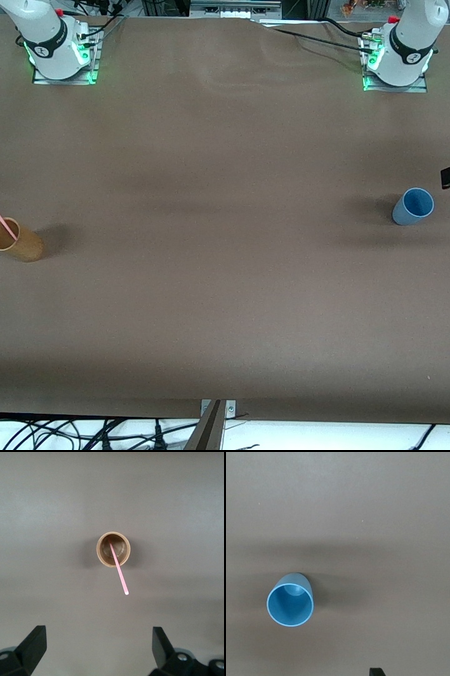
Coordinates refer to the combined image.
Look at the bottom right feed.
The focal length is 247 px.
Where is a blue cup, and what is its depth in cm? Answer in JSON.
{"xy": [289, 604], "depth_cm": 49.7}
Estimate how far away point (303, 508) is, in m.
0.451
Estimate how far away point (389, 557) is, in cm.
48.2
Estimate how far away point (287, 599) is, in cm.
50.5
